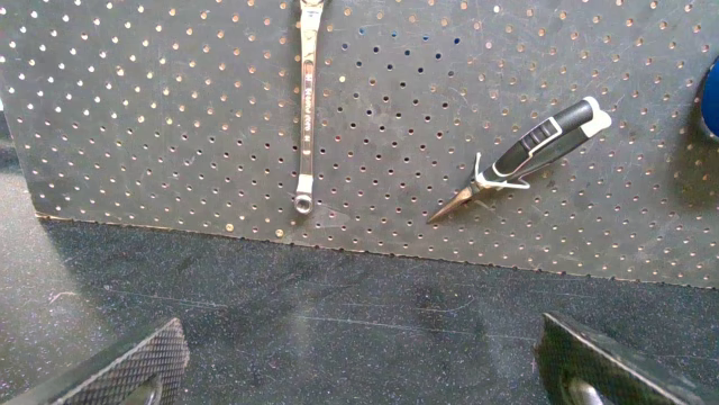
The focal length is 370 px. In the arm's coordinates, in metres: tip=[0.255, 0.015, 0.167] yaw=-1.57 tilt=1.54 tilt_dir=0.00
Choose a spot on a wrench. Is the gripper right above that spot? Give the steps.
Wrench: at (306, 113)
Where the gripper would land: below the image
Gap right in the image ~ -0.055 m
Gap up in the image ~ 0.245 m
Image right, in the arm's axes = (cos(yaw), sin(yaw)) = (cos(-1.57), sin(-1.57)) = (0.001, -1.000)
Image up, in the arm's axes = (-sin(yaw), cos(yaw)) = (1.000, 0.001)
Move = gap right * image right + gap up * image up = -0.055 * (0.001, -1.000) + 0.245 * (1.000, 0.001) = (0.245, 0.055) m
Target = tip + move = (0.255, 0.015) + (0.245, 0.055) = (0.500, 0.070) m
Distance to move = sqrt(0.245**2 + 0.055**2) = 0.251 m
Lined up (within 0.02 m)? 0.251 >= 0.02, so no
